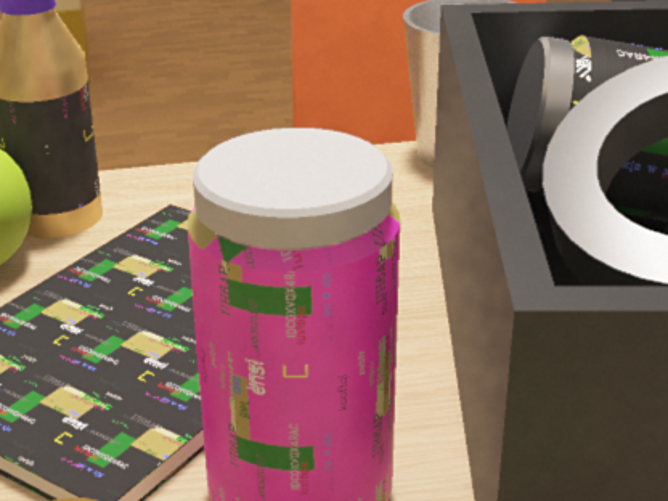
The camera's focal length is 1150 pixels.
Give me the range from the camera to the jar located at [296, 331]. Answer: roughly 379 mm
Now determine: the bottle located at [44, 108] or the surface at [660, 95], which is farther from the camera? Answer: the bottle located at [44, 108]
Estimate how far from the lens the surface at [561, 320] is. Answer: roughly 354 mm
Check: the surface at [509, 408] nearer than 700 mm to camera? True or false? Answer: true
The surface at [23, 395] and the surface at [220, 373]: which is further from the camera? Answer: the surface at [23, 395]
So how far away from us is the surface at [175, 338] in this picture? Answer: roughly 535 mm
